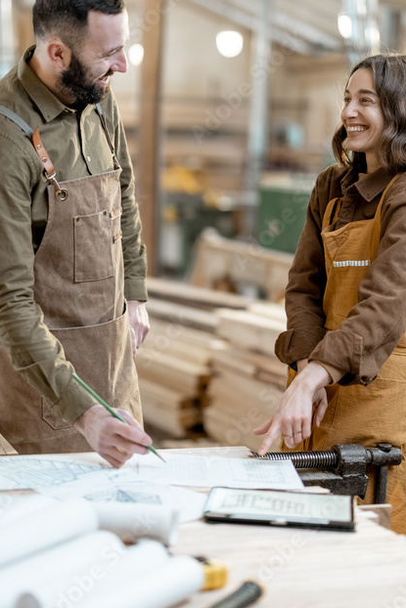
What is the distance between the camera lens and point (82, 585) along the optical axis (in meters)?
1.31

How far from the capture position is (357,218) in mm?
2483

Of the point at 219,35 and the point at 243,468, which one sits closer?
the point at 243,468

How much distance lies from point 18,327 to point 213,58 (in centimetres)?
1903

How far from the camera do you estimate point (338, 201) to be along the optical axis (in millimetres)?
2539

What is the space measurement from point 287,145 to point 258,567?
1830cm

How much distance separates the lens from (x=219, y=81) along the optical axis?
20282 mm

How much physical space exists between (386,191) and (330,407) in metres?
0.60

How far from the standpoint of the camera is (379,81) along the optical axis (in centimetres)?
235

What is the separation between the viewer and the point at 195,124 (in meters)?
18.6

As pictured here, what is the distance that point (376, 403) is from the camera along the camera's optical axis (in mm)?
2448

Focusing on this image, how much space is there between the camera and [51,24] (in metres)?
2.26

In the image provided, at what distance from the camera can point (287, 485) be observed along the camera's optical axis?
1.93 m

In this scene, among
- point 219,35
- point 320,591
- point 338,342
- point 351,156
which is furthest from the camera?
point 219,35

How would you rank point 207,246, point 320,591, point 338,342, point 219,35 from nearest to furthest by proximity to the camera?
point 320,591 < point 338,342 < point 207,246 < point 219,35

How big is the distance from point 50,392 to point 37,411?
432 millimetres

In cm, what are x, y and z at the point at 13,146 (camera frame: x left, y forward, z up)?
(47, 223, 39)

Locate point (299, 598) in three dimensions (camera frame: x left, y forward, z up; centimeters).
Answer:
(-15, 144, -45)

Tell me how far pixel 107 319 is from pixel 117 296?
0.09m

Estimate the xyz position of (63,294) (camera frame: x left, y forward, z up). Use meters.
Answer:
(0.38, 2.48, 0.03)

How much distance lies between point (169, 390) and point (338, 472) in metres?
3.29

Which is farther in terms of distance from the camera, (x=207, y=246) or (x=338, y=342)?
(x=207, y=246)

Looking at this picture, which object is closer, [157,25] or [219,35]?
[157,25]
